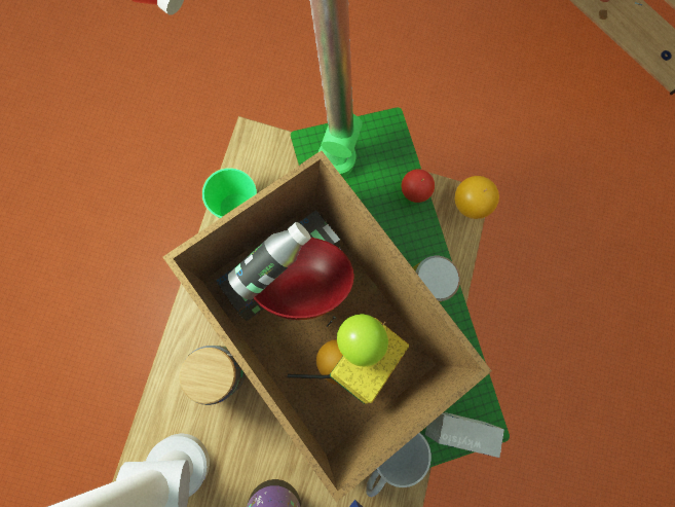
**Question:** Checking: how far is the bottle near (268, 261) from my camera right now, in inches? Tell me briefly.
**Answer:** The bottle near (268, 261) lies at roughly 25.8 inches from the camera.

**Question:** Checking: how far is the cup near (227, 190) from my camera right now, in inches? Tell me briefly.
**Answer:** The cup near (227, 190) lies at roughly 34.5 inches from the camera.

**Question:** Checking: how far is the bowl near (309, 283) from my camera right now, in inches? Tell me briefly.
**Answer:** The bowl near (309, 283) lies at roughly 30.7 inches from the camera.

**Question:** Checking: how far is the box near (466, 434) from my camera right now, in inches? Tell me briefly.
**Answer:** The box near (466, 434) lies at roughly 30.4 inches from the camera.

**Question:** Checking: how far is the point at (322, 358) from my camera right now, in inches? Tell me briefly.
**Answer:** The point at (322, 358) lies at roughly 31.3 inches from the camera.

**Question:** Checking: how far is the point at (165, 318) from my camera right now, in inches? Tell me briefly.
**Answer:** The point at (165, 318) lies at roughly 65.9 inches from the camera.

